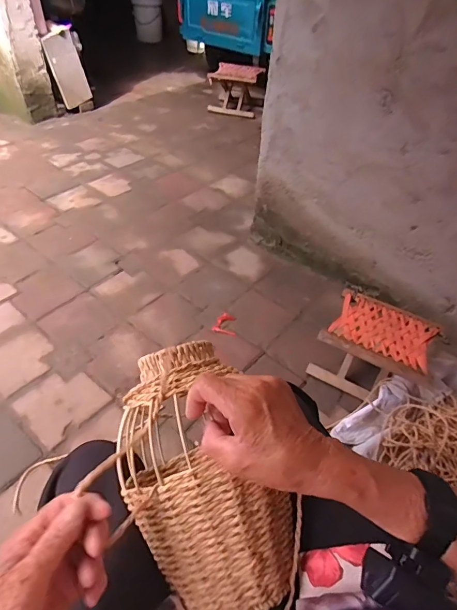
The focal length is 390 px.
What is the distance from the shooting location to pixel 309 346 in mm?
1193

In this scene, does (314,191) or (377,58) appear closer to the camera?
(377,58)

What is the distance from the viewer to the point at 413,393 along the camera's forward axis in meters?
1.066

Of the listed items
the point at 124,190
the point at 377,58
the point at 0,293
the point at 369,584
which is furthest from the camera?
the point at 124,190

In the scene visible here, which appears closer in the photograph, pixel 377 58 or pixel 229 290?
pixel 377 58

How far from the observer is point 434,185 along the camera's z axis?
3.451 ft

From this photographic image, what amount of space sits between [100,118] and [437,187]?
2.235 meters

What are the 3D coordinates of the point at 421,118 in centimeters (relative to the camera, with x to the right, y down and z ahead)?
(48.1, -46.4, 96.4)

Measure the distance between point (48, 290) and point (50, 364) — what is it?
12.62 inches

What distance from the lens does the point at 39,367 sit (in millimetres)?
1104

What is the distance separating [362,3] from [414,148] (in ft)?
1.196

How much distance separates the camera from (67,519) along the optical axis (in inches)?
11.42

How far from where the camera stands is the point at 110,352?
1145 mm

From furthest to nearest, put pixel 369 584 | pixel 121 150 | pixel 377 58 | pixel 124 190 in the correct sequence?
pixel 121 150
pixel 124 190
pixel 377 58
pixel 369 584

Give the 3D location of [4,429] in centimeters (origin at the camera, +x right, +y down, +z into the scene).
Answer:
(-55.5, 30.9, 95.9)

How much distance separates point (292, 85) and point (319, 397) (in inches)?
36.06

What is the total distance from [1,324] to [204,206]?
95.6 centimetres

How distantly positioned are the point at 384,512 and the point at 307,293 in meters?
1.148

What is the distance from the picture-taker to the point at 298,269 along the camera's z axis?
152.5 centimetres

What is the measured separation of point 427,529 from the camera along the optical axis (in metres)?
0.294

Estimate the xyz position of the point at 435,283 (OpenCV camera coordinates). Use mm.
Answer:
(652, -68, 1217)

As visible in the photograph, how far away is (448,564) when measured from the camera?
29.4cm

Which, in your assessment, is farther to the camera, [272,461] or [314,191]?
[314,191]
